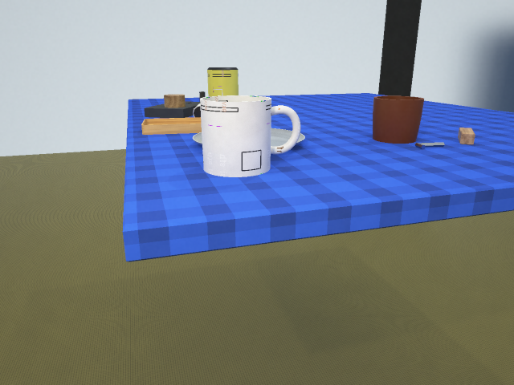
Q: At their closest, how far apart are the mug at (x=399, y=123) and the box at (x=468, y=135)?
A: 63 mm
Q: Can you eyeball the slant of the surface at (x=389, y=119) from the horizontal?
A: 87°
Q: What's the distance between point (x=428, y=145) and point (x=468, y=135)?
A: 74 mm
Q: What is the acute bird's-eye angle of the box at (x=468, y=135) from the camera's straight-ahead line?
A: 23°
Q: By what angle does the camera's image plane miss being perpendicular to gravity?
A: 72°
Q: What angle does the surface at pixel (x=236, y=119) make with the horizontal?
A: 90°
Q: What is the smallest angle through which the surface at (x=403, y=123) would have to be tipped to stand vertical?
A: 4°
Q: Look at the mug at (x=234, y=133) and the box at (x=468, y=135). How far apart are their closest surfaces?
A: 298 mm
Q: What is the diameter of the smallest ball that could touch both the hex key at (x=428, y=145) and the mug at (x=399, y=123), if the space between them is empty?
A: 26 mm
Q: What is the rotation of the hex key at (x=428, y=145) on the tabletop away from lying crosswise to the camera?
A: 8°
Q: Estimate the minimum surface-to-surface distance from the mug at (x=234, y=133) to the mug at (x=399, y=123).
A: 204 mm
